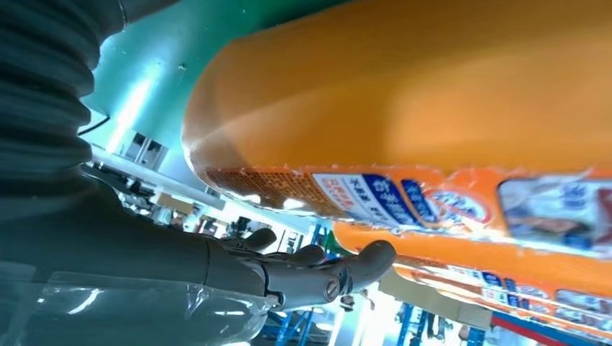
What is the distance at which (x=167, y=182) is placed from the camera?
1115mm

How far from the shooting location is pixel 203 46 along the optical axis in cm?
17.2
